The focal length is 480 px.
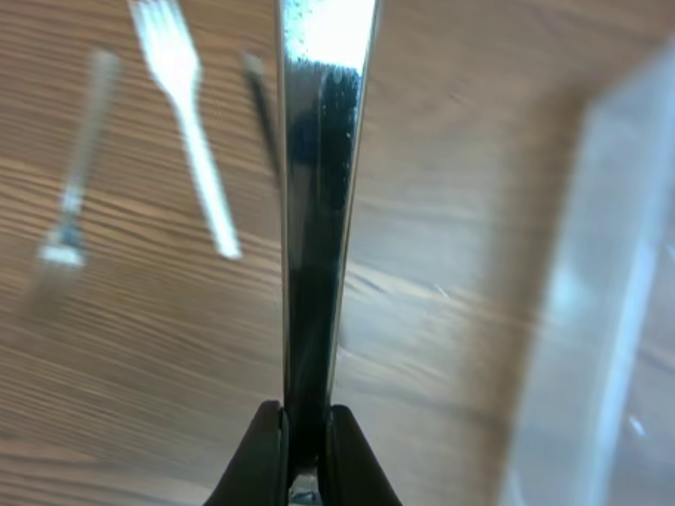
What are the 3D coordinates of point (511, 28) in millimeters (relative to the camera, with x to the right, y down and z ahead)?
(120, -155, 338)

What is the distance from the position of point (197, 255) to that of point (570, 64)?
0.938 feet

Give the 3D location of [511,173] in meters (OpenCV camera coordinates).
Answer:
(0.116, -0.053, 0.330)

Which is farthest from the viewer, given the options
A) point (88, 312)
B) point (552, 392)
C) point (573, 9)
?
point (573, 9)

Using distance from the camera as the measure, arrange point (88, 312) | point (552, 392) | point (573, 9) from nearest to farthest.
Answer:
1. point (88, 312)
2. point (552, 392)
3. point (573, 9)

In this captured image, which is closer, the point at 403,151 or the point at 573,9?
the point at 403,151

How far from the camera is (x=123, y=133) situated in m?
0.304

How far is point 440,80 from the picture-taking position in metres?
0.330

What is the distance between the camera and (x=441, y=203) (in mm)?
323

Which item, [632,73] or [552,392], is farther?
[632,73]

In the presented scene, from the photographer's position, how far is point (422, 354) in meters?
0.314

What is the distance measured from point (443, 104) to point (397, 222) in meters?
0.087

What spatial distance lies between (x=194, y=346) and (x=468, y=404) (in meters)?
0.179

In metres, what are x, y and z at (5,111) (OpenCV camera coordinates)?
(-0.216, -0.092, 0.298)

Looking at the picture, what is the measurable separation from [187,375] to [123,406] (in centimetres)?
4.4

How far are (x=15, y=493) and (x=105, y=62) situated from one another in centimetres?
27.8

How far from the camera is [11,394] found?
285mm

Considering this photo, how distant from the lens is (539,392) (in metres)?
0.320

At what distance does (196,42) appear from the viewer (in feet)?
1.030

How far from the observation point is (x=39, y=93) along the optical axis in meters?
0.301

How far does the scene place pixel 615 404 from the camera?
325 mm

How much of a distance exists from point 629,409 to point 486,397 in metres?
0.097
